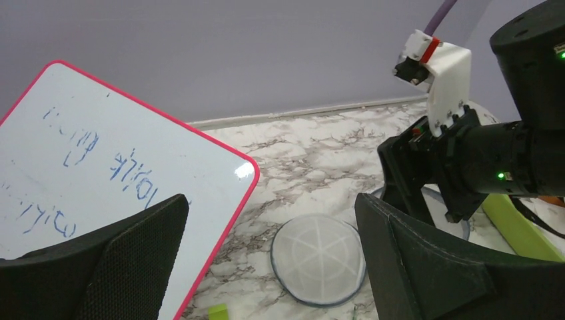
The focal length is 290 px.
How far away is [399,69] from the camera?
0.799 ft

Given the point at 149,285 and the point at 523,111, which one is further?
the point at 523,111

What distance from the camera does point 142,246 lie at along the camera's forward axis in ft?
0.326

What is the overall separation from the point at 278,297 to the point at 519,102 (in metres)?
0.378

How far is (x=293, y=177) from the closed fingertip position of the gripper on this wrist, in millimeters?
449

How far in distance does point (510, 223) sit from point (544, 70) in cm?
47.4

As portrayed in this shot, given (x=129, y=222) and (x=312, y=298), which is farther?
(x=312, y=298)

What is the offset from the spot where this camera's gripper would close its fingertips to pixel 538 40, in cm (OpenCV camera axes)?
(13.9, -8.3, 0.0)

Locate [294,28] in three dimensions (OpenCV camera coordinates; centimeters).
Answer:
(1.9, -28.7, 60.9)

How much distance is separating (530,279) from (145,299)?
0.109 m

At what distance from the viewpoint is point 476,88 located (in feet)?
2.658

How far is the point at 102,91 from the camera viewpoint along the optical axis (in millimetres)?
437

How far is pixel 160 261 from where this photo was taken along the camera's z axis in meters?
0.113

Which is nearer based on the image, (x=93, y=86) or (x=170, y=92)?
(x=93, y=86)

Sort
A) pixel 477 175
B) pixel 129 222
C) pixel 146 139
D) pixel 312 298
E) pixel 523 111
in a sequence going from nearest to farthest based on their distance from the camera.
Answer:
1. pixel 129 222
2. pixel 523 111
3. pixel 477 175
4. pixel 146 139
5. pixel 312 298

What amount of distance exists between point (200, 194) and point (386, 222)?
0.985 ft

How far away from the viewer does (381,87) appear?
0.816 metres

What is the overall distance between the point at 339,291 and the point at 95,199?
1.230ft

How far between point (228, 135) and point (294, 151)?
15.6 cm

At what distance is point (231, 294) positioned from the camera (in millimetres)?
423

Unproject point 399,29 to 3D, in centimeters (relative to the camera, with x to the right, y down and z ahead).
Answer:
(27.9, -32.7, 69.9)

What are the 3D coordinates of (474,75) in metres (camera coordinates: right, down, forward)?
(0.534, -0.248, 0.806)

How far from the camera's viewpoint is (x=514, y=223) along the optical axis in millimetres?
506

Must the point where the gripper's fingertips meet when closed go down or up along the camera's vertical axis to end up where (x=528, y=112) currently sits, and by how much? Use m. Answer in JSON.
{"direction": "up", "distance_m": 0.050}

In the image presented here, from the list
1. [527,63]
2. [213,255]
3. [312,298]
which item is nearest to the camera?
[527,63]

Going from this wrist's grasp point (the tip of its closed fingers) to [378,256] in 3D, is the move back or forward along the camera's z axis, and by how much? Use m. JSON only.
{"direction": "back", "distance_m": 0.036}

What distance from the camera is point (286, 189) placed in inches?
22.46
